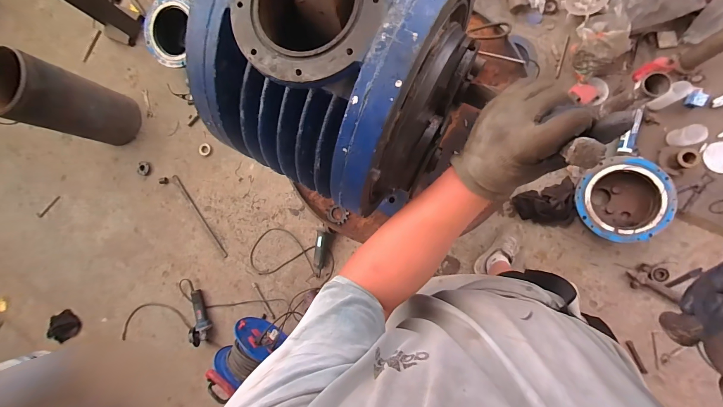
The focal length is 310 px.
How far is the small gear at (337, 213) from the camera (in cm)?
71.5
